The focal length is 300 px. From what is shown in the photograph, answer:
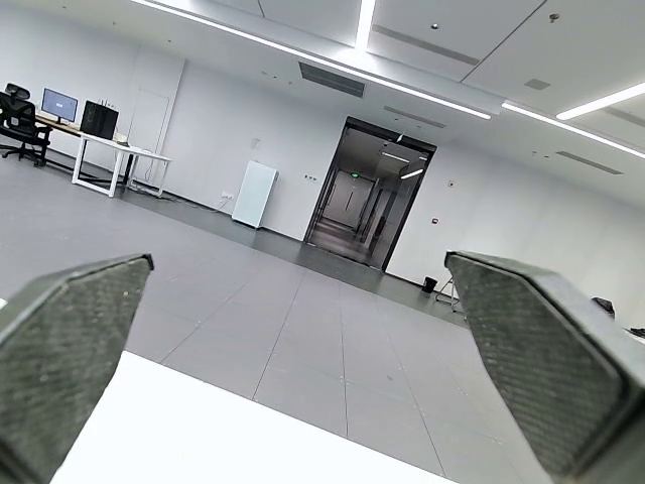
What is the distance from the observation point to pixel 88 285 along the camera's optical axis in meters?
0.07

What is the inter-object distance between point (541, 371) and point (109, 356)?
0.10 metres

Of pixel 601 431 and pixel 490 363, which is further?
pixel 490 363

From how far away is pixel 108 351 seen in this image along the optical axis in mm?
78

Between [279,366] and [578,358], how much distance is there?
166.4cm

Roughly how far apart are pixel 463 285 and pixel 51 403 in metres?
0.10

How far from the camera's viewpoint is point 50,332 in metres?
0.06

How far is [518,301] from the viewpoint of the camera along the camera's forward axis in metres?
0.07

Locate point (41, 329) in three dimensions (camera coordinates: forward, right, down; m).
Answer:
(0.058, -0.052, 0.015)

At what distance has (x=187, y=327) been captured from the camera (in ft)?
5.49

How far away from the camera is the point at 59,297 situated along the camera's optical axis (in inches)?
2.44

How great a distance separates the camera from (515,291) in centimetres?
6.6

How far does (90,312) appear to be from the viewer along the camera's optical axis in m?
0.07

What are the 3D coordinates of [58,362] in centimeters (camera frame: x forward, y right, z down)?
(6.3, -5.2, 2.3)

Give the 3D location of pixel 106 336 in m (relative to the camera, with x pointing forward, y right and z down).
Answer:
(0.077, -0.052, 0.022)

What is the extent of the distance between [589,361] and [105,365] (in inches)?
4.06

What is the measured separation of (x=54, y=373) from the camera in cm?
6.2

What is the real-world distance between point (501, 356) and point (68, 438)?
0.10 meters

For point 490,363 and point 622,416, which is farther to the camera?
point 490,363
